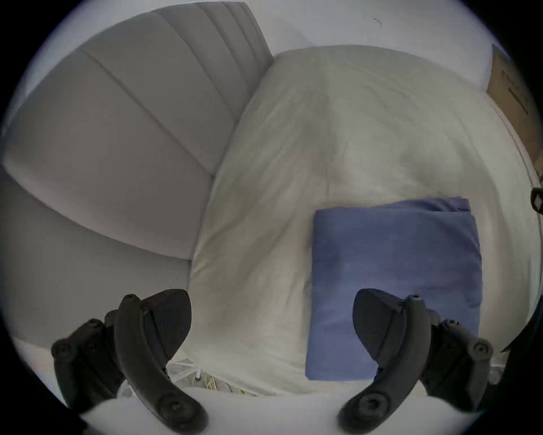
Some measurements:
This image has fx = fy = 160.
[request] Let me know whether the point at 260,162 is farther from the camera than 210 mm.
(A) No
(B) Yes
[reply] (B) Yes
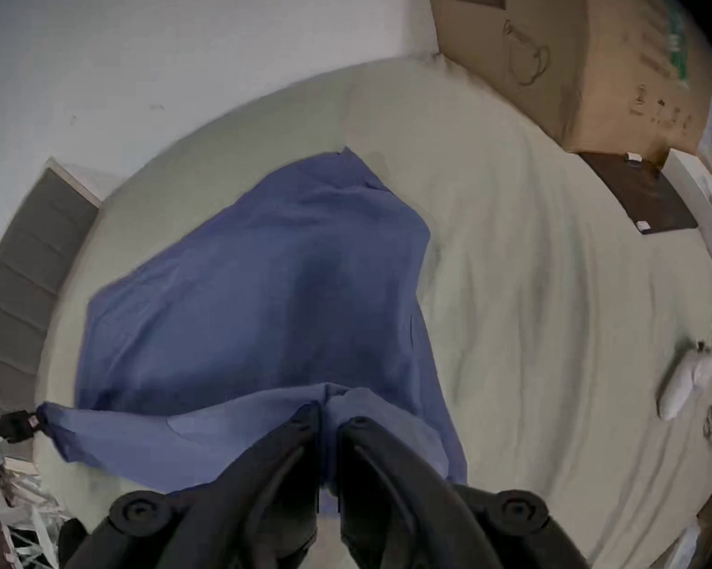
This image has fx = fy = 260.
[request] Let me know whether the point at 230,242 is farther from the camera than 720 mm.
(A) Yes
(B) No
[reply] (B) No
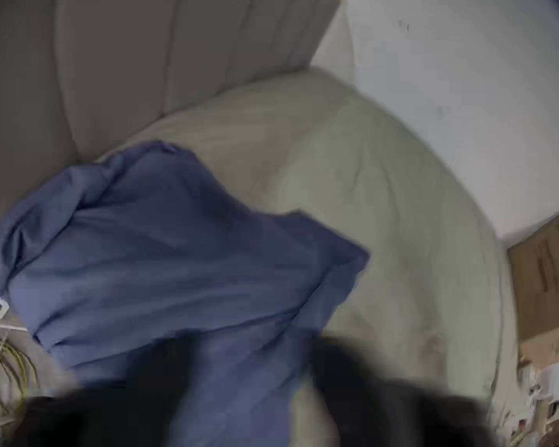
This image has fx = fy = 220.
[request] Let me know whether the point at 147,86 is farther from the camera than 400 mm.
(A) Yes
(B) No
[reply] (B) No
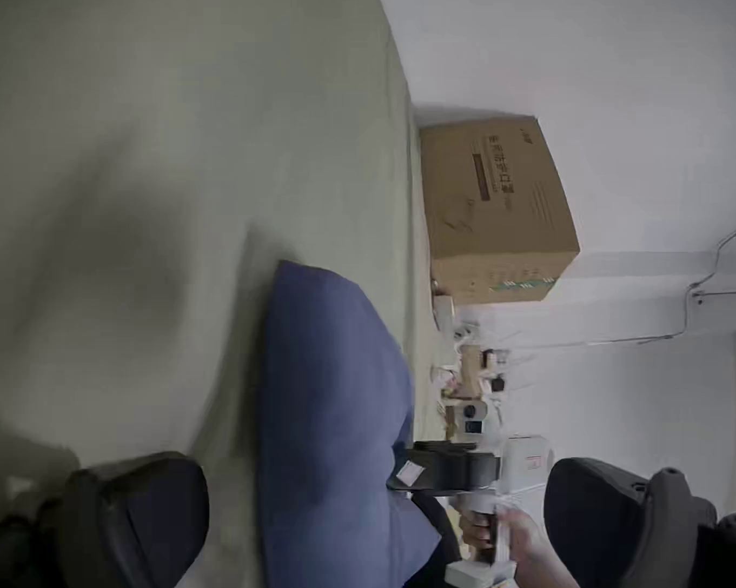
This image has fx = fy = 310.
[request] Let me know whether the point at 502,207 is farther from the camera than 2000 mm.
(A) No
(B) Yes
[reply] (A) No
